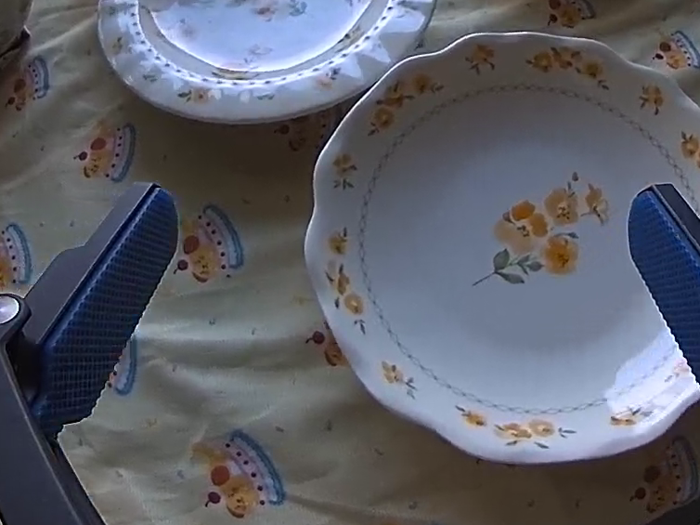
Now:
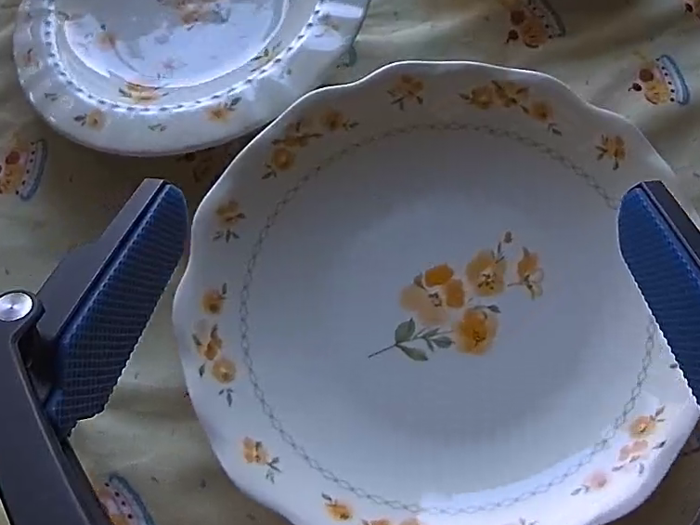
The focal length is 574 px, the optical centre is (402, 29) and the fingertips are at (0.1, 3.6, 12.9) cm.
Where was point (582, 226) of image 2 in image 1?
[634, 163]
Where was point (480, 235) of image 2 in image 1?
[552, 175]
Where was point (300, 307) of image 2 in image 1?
[409, 246]
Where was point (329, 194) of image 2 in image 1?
[422, 148]
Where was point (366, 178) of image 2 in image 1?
[452, 134]
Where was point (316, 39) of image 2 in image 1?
[398, 19]
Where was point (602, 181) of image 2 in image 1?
[646, 125]
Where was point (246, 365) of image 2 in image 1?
[370, 299]
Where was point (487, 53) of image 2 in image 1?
[538, 30]
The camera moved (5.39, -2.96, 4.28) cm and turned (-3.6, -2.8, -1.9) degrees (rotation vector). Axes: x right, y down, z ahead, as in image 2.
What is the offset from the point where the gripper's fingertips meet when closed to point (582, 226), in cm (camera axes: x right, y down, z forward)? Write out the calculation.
Same point in image 1: (634, 163)
Lens distortion: noticeable, but triangulation still works here
With the camera's turn undone = (634, 163) rotated by (3.6, 2.8, 1.9) degrees = (660, 136)
Parallax in y = 136 - 226 = -90 px
Pixels from centre = 136 - 29 = 107 px
Depth = (focal length · move down - pixels from centre · move ahead) / parallax = (574 · (-2.96) - 107 · 4.28) / (-90) = (-1699.04 - 457.96) / (-90) = -2157 / (-90) = 24.0 cm
Right of the camera ≈ 8.1 cm
Down from the camera ≈ 8.9 cm
From the fingertips = (right, down, depth) - fingertips = (8.1, 8.9, 24.0) - (0.1, 3.6, 12.9) = (8.0, 5.3, 11.1) cm
Between the fingers? no
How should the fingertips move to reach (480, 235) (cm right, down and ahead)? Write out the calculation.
Same point in image 1: (552, 175)
Lens distortion: small
With the camera's turn undone = (552, 175) rotated by (3.6, 2.8, 1.9) degrees = (576, 144)
Parallax in x = 576 - 480 = 96 px
Pixels from centre = 576 - 402 = 174 px
Depth = (focal length · move right - pixels from centre · move ahead) / parallax = (574 · 5.39 - 174 · 4.28) / 96 = (3093.86 - 744.72) / 96 = 2349.14 / 96 = 24.5 cm
Right of the camera ≈ 3.5 cm
Down from the camera ≈ 9.2 cm
From the fingertips = (right, down, depth) - fingertips = (3.5, 9.2, 24.5) - (0.1, 3.6, 12.9) = (3.4, 5.6, 11.6) cm
Between the fingers? no
